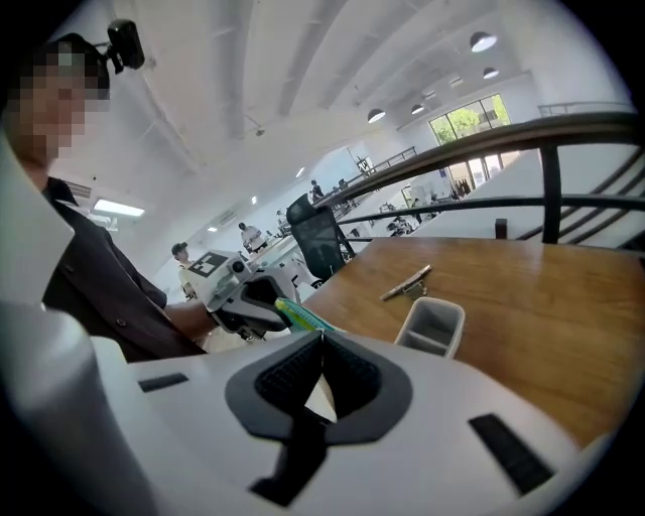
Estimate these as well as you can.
How far does the camera sit from the green pouch at (298,314)? Give it in centimetres. Round it. Just the number.
14

How far does the camera sit from pixel (404,244)? Give it in centimetres. Round it. Just the number.
60

How far does the camera sit from pixel (320,134)? Give it in centimetres. Round it. Just the number.
422

How far does the camera sit from pixel (400,344)? Give it in centimetres. Round it. Just the number.
24

How far does the camera sit from pixel (365,182)? Give it in centimetres. Round it. Just the number.
78

How far does the camera sit from pixel (425,274)? Give it in centimetres. Round it. Just the number.
40

